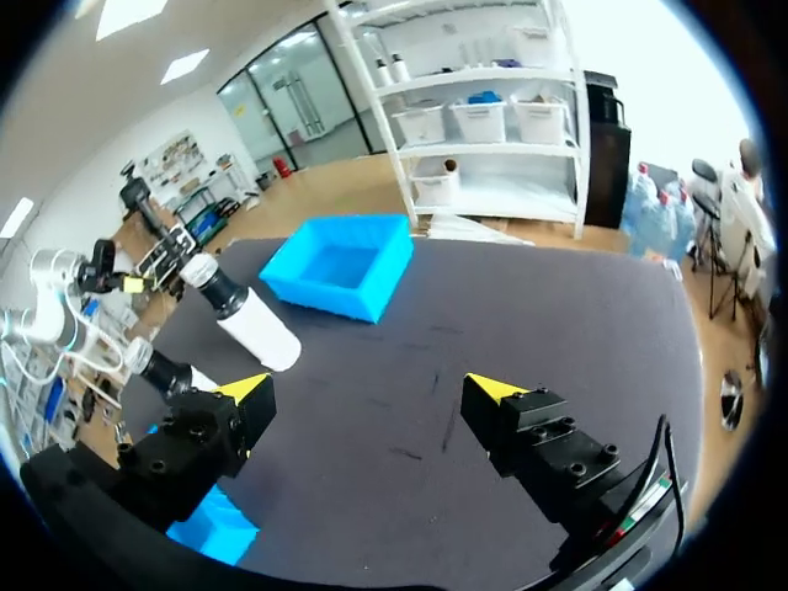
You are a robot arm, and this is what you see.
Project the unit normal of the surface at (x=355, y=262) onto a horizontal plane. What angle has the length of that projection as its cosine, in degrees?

88 degrees

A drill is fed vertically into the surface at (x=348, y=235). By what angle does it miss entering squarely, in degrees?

83 degrees

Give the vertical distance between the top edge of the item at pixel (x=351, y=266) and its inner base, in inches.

2.7 inches

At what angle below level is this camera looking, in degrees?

46 degrees

